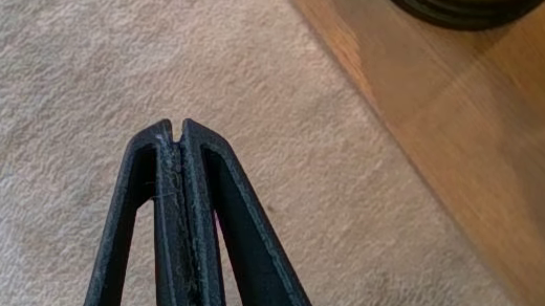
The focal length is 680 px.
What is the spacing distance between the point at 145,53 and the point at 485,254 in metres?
0.40

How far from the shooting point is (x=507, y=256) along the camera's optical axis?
76.0cm

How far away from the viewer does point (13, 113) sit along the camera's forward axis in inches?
26.09

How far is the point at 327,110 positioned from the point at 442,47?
0.479 feet

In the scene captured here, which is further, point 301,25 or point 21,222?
point 301,25

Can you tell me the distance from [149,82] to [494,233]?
1.260 ft

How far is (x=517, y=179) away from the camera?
778mm

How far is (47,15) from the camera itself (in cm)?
69.2

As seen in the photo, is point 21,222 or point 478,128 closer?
point 21,222

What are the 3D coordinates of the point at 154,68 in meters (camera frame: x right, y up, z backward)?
(-0.124, 0.087, -0.708)

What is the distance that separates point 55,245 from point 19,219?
0.04 m

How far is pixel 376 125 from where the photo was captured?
753mm

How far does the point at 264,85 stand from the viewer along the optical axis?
28.82 inches

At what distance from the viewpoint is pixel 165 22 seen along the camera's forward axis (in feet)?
2.36

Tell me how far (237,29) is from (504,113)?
293 mm

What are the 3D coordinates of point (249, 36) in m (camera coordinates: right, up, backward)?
(-0.027, 0.121, -0.739)

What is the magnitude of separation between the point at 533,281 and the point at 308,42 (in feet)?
1.09

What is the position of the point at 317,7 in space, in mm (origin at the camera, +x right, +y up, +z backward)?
(42, 153, -766)

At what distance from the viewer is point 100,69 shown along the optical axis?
69.3cm

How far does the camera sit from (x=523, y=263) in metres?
0.76
